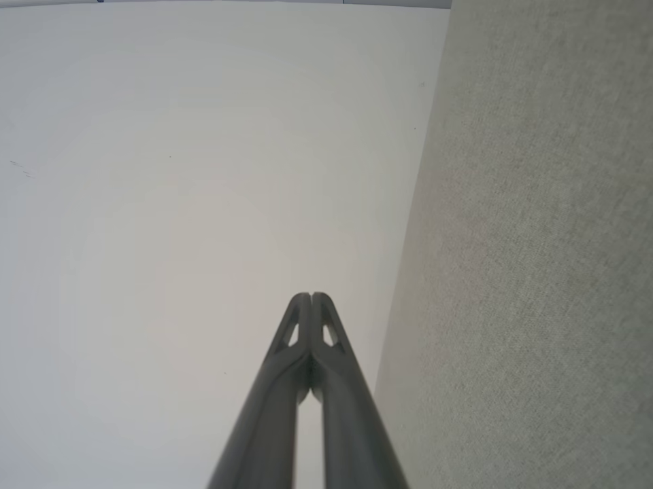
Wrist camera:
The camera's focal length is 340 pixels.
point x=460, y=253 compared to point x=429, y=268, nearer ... Point x=460, y=253.
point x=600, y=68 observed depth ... 0.151 metres.
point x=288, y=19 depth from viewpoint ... 0.487 metres.
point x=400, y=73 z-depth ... 0.524 metres.
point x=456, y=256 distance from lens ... 0.277 metres.
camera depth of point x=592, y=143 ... 0.155 metres.
